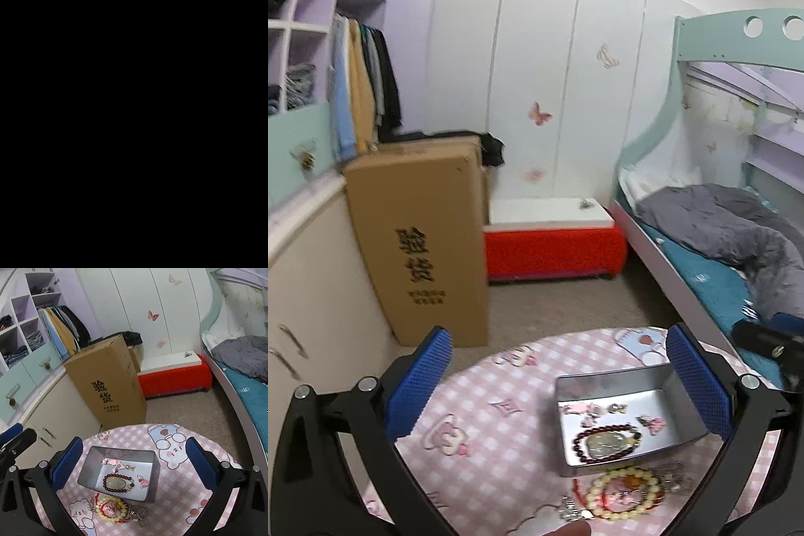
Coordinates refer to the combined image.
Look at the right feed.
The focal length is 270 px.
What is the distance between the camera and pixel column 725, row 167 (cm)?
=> about 152.0 centimeters
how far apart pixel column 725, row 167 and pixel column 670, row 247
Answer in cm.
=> about 110.1 centimeters
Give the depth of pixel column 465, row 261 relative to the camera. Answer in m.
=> about 0.911 meters
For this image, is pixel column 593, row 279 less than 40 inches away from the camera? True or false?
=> false
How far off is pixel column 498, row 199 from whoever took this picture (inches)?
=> about 59.1 inches
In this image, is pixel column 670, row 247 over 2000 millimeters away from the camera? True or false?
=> false
